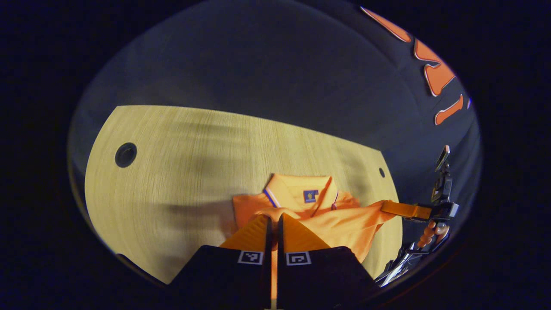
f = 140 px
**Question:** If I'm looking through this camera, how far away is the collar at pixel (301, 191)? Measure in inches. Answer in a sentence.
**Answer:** In this image, the depth of the collar at pixel (301, 191) is roughly 10.6 in.

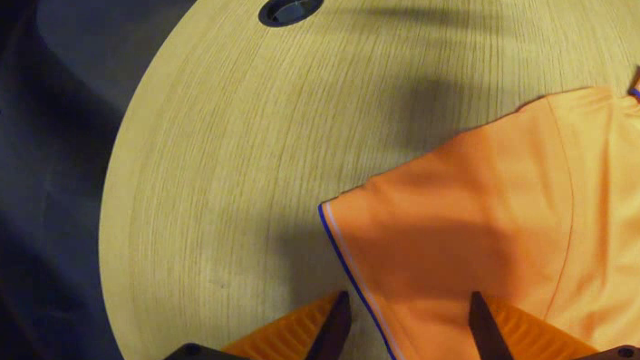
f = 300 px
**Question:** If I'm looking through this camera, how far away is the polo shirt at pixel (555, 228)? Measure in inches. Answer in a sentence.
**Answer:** In this image, the depth of the polo shirt at pixel (555, 228) is roughly 4.5 in.

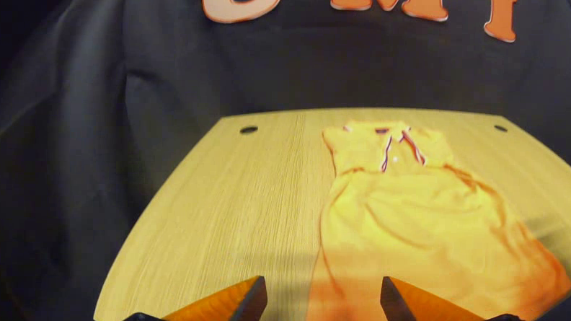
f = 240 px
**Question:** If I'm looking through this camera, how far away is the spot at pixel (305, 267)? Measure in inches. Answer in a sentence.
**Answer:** In this image, the depth of the spot at pixel (305, 267) is roughly 9.1 in.

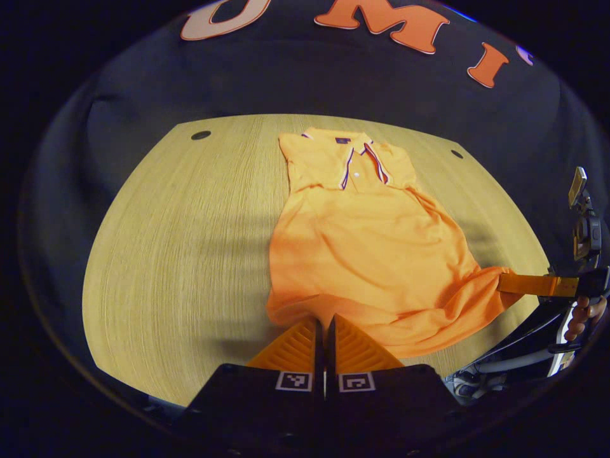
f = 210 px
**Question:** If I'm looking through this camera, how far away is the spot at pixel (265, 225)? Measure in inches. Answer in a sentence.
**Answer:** In this image, the depth of the spot at pixel (265, 225) is roughly 11.3 in.

